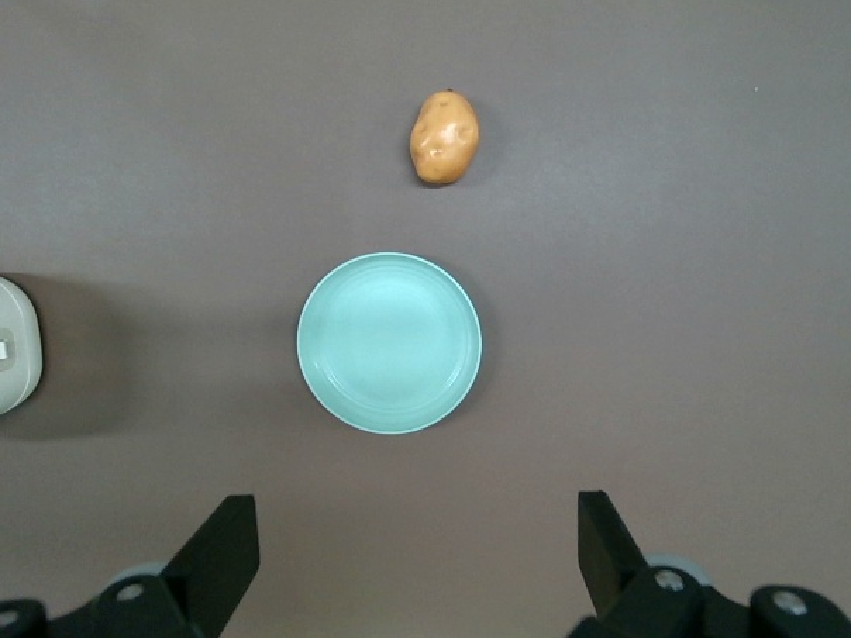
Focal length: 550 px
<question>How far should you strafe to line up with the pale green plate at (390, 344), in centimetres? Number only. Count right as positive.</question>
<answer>-6.5</answer>
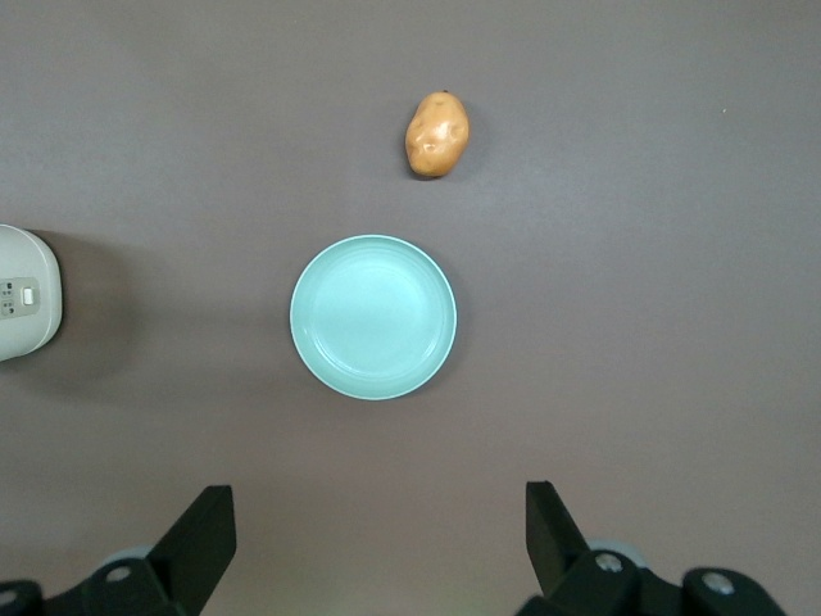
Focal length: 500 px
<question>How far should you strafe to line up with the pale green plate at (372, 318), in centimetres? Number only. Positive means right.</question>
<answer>-4.5</answer>
